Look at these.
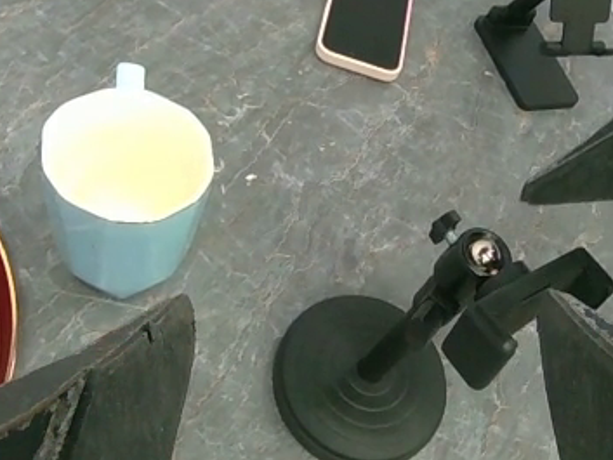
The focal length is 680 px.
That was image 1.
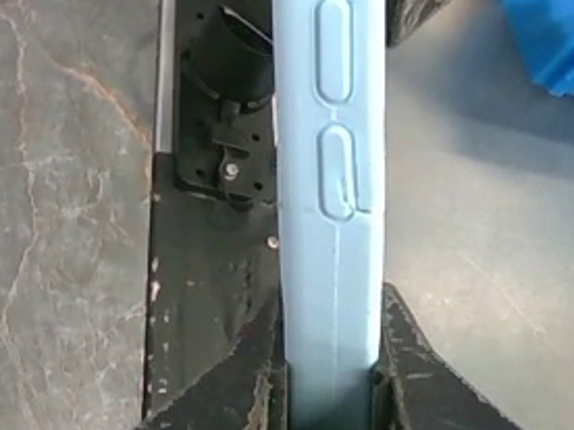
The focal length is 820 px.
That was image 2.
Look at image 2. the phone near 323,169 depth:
4 inches
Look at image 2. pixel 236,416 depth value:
3 inches
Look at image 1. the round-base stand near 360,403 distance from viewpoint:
16 inches
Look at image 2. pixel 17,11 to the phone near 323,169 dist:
19 inches
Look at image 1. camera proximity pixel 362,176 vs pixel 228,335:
Pixel 228,335
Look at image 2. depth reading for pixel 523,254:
25 inches
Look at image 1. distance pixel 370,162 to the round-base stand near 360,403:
8 inches
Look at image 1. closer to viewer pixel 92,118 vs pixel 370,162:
Pixel 92,118
